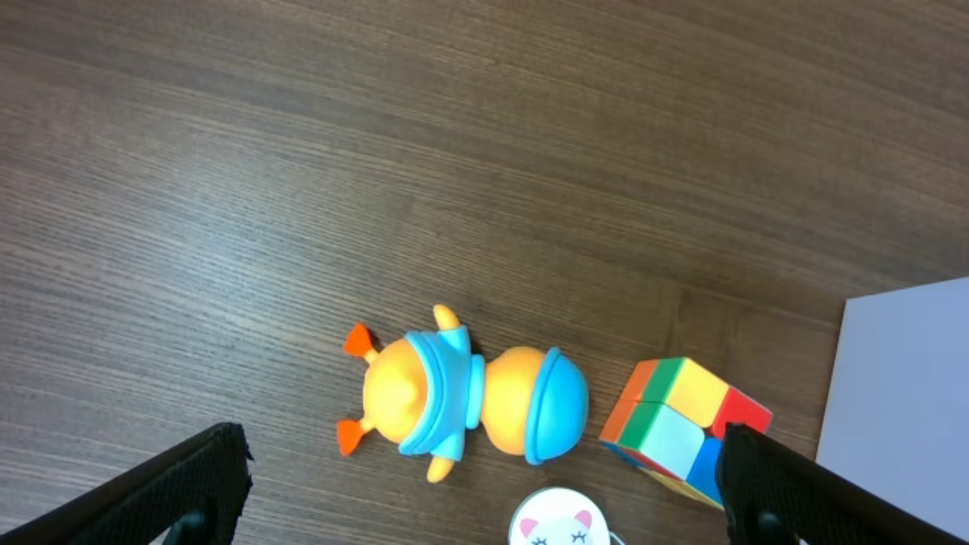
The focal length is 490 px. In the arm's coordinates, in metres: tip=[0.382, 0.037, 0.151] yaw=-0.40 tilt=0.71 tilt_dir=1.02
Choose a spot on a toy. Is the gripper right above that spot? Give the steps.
Toy: pixel (435, 392)
Where the gripper would land: (445, 418)
Error right in the picture ≈ -0.005 m
Error up in the picture ≈ 0.011 m
Picture right, in the arm's axes = (cos(yaw), sin(yaw)) = (cos(-0.40), sin(-0.40)) = (0.921, -0.389)
Picture up, in the arm's axes = (-sin(yaw), cos(yaw)) = (0.389, 0.921)
Move = error right × picture right + error up × picture up = -0.005 × (0.921, -0.389) + 0.011 × (0.389, 0.921) = (0.000, 0.012) m
New position = tip + move = (0.382, 0.037) + (0.000, 0.012) = (0.382, 0.049) m
Length of the move = √(0.000² + 0.012²) = 0.012 m
Lined up (within 0.02 m)? 0.012 < 0.02, so yes
